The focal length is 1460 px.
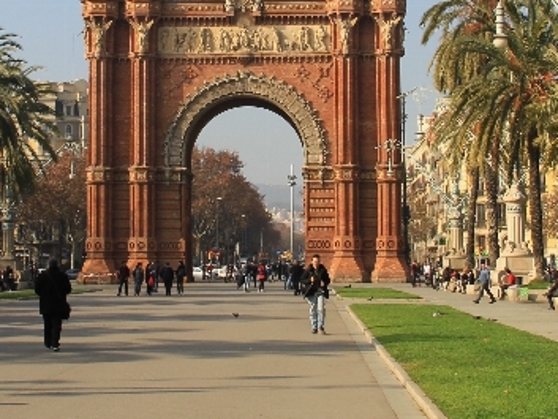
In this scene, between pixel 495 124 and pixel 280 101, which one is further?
pixel 280 101

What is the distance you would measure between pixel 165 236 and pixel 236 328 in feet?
136

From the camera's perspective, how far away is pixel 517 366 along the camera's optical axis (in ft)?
64.4

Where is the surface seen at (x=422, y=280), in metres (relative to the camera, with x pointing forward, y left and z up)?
(76.77, -7.44, -3.66)

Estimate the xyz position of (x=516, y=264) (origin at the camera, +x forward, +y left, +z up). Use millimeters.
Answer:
(53213, -8491, -1958)

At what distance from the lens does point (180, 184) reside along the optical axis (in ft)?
243

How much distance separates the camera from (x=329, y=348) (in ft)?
84.0

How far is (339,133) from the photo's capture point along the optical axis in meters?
73.4

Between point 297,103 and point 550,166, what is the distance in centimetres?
2602

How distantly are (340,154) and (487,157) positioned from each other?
2117cm

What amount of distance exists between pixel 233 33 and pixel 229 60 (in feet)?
4.69

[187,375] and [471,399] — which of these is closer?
[471,399]

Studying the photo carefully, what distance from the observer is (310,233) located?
74.0 m

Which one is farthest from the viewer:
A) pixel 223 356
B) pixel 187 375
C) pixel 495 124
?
pixel 495 124

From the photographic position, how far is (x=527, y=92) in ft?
159

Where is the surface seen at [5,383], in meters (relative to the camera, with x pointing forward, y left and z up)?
(18.26, 3.40, -2.16)

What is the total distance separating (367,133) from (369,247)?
5690 millimetres

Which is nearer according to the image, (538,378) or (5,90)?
(538,378)

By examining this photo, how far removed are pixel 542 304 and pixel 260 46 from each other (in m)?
33.3

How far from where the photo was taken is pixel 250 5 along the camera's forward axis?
74331mm

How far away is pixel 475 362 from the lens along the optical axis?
20.4 meters

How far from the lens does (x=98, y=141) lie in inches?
2881

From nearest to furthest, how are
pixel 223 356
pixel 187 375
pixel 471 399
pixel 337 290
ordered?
pixel 471 399
pixel 187 375
pixel 223 356
pixel 337 290
